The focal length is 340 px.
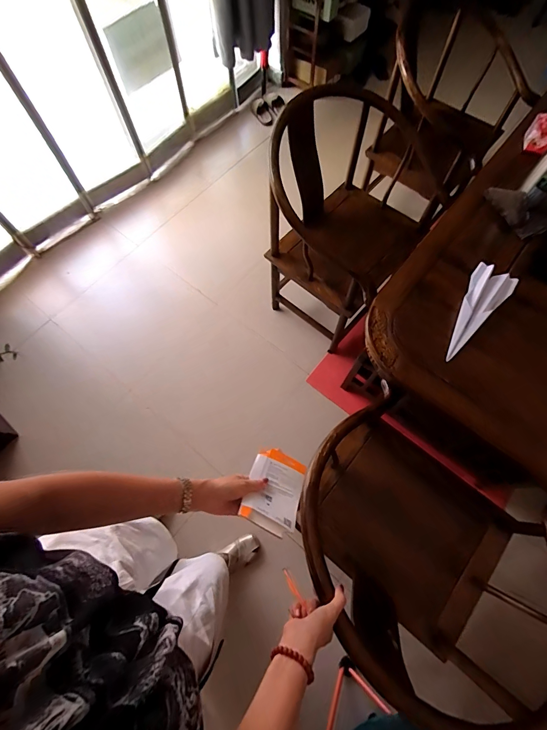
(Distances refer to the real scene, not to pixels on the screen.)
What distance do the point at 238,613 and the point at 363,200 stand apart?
1735 mm

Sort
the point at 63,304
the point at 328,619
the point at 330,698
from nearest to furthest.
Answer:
the point at 328,619
the point at 330,698
the point at 63,304

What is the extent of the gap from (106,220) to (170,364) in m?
1.005

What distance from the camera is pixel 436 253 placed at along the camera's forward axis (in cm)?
97.5

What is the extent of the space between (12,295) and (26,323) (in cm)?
20.0

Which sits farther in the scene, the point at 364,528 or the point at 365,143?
the point at 365,143

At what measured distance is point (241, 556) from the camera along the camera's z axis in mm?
1300

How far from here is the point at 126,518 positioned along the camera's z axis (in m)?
0.497

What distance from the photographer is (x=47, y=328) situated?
1.820 meters

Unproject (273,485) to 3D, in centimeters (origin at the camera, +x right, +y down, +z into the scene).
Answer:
(0.0, 23.4, 65.7)

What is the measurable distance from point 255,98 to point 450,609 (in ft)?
9.081

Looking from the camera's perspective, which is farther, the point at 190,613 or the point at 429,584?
the point at 429,584

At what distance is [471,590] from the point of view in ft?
3.120

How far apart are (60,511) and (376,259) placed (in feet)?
4.267

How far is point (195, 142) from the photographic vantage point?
7.118 ft

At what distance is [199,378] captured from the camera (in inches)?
71.94

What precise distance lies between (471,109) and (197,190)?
4.885 feet

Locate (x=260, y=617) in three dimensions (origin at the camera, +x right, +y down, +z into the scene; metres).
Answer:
(-0.047, 0.920, 1.233)

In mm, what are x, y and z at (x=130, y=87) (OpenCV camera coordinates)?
(-786, -1528, 1857)

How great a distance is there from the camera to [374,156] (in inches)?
61.73

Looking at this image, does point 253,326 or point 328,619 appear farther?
point 253,326

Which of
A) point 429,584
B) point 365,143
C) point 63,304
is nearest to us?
point 429,584

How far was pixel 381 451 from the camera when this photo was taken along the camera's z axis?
109.7 cm
